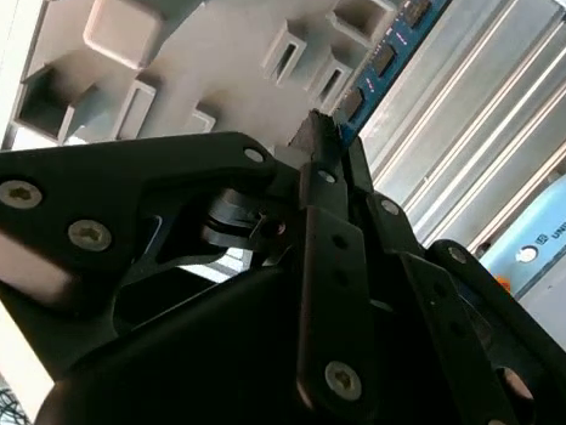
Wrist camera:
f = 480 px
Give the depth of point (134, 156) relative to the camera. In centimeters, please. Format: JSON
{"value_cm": 9.7}
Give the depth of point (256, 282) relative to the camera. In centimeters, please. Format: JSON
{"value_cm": 8.7}
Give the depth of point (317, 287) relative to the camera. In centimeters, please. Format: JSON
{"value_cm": 8.2}
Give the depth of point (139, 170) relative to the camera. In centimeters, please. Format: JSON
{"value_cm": 9.4}
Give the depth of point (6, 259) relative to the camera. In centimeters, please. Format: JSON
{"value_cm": 7.1}
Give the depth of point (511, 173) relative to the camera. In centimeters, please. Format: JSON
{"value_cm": 39.4}
